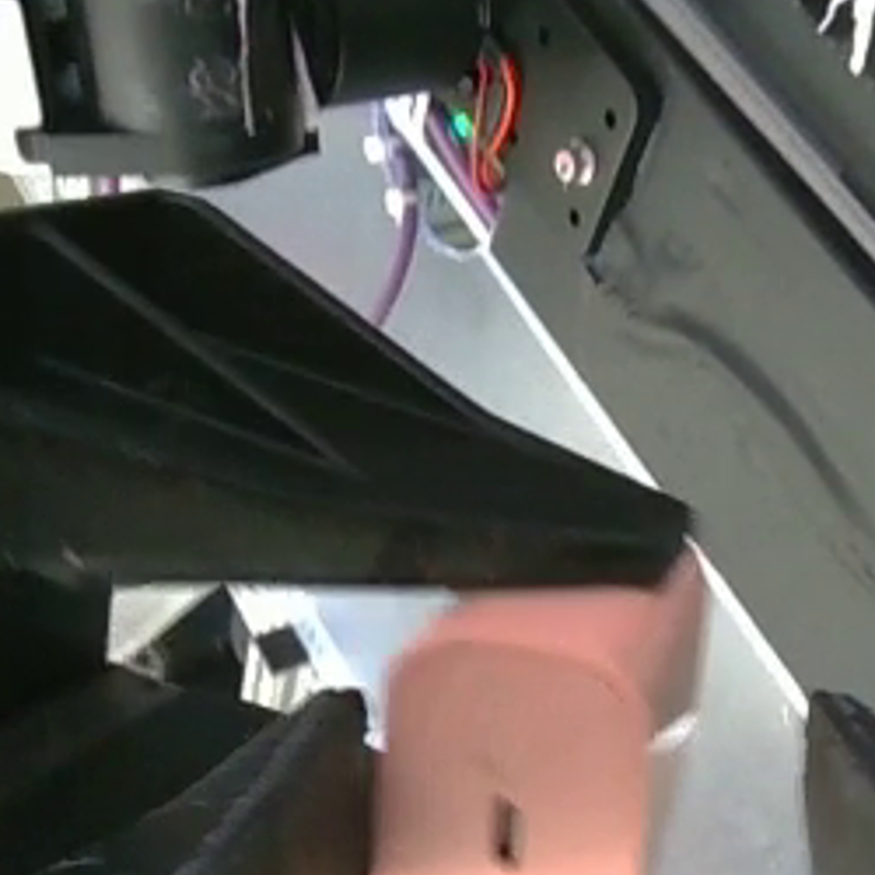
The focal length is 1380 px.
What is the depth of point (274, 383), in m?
0.156
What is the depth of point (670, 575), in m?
0.152
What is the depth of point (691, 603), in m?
0.157
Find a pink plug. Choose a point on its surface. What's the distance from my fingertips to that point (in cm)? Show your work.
Where the fingertips would meet: at (581, 708), depth ≈ 14.9 cm
Pink plug: at (540, 705), depth ≈ 13.3 cm
Forward = object depth − fingertip depth = 13.3 − 14.9 = -1.6 cm
Right of the fingertips ≈ -0.4 cm
Down from the fingertips ≈ -0.2 cm
Distance = √(forward² + right² + down²) = √((-1.6)² + (-0.4)² + (-0.2)²) = 1.7 cm
